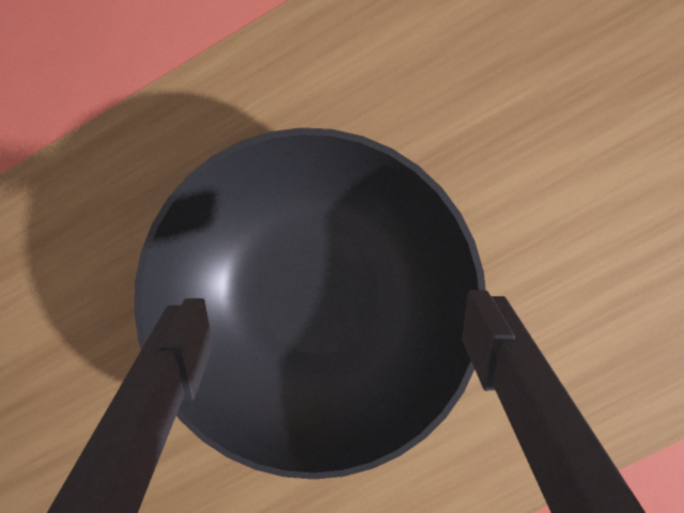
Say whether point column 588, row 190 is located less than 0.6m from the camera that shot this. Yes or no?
Yes
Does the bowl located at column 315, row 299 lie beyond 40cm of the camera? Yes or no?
No
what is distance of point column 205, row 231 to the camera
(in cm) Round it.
22
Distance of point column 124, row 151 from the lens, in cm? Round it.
25
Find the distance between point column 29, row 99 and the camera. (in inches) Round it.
10
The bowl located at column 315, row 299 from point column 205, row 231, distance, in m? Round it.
0.07
